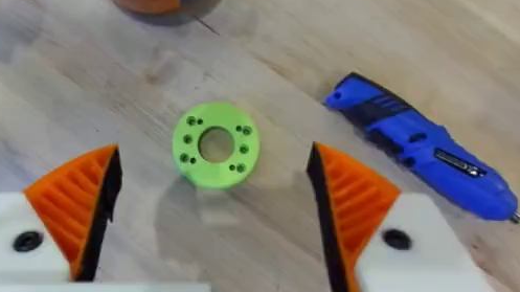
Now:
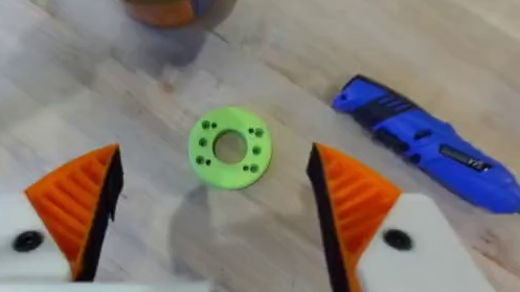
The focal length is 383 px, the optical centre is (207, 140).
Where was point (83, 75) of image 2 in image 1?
[62, 64]
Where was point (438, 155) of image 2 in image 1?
[433, 159]
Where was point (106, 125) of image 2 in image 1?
[85, 117]
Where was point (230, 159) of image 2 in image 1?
[216, 158]
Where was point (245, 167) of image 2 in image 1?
[231, 167]
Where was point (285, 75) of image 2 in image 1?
[276, 70]
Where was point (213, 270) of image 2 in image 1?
[196, 271]
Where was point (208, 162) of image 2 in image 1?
[193, 160]
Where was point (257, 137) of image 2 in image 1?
[245, 135]
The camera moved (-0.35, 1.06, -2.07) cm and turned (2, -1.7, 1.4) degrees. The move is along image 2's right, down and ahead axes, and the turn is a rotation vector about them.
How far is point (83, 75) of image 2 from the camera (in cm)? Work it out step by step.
Same point in image 1: (62, 64)
Lens distortion: small
Without the rotation = (62, 64) rotated by (-2, 1.7, -1.4) degrees = (74, 82)
Parallax in x = 74 - 83 = -9 px, too small to triangulate
Estimated depth: about 45.3 cm
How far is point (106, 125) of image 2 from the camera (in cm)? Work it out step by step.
Same point in image 1: (85, 117)
Lens distortion: small
Without the rotation = (85, 117) rotated by (-2, 1.7, -1.4) degrees = (97, 133)
Parallax in x = 97 - 106 = -9 px, too small to triangulate
Estimated depth: about 44.0 cm
